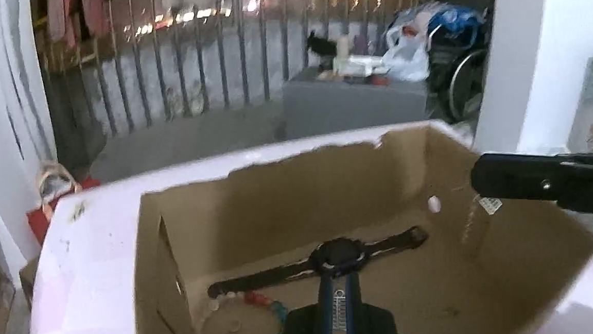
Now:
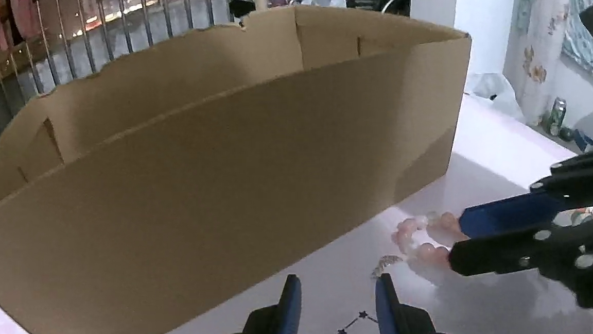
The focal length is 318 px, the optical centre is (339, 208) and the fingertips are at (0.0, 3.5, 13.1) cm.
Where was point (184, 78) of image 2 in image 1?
[312, 189]
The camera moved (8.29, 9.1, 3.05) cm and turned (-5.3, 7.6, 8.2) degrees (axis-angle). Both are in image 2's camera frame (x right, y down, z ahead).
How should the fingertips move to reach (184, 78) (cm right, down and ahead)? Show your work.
Same point in image 1: (312, 189)
Lens distortion: too large to triangulate
Depth ≈ 26.6 cm
Right of the camera ≈ -15.2 cm
Down from the camera ≈ -12.7 cm
Offset = (right, down, depth) − fingertips = (-15.2, -12.7, 26.6) − (0.0, 3.5, 13.1) = (-15.2, -16.2, 13.5) cm
Would the fingertips close on that exact spot? no
